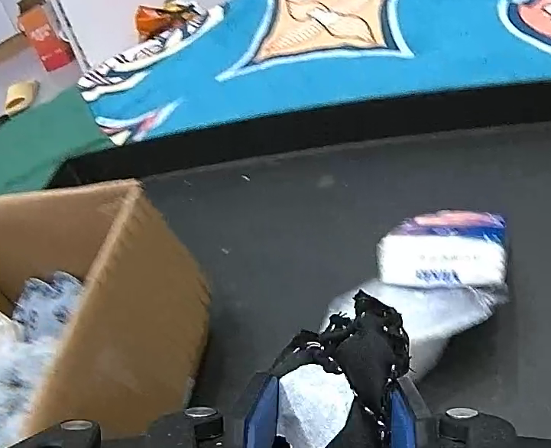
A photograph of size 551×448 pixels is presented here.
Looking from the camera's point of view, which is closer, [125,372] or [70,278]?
[125,372]

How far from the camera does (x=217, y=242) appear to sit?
1.089 ft

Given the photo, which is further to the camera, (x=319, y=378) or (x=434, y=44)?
(x=434, y=44)

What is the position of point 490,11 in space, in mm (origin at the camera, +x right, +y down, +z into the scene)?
(177, -183, 435)

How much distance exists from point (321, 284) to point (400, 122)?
4.58 inches

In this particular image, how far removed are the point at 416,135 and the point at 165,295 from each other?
0.187 m

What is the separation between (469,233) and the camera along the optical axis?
21.3 cm

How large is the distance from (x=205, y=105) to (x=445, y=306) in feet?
1.064

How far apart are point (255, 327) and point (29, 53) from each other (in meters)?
2.368

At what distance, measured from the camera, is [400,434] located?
103 millimetres

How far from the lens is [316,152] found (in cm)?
35.9

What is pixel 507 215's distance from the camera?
273 millimetres

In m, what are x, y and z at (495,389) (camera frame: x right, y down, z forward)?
(0.089, 0.067, 0.213)

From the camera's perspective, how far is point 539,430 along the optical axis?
19.4cm

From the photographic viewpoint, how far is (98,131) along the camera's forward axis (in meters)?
0.504

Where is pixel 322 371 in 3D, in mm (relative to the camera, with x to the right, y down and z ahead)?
(11, 34, 129)

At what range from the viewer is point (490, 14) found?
1.412ft

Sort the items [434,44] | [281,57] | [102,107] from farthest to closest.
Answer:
[102,107] > [281,57] > [434,44]

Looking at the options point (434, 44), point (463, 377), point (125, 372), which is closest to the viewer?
point (125, 372)

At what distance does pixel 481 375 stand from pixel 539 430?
0.115 feet

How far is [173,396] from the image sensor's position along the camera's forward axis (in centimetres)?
22.3

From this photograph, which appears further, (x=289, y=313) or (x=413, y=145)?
(x=413, y=145)

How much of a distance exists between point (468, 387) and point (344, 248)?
104 mm
